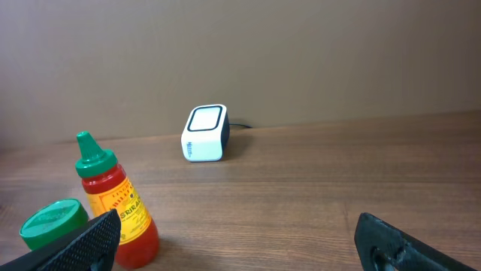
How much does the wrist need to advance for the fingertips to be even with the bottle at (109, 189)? Roughly 5.6 in.
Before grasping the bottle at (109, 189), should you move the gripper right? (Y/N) N
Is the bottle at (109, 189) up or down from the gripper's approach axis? Down.
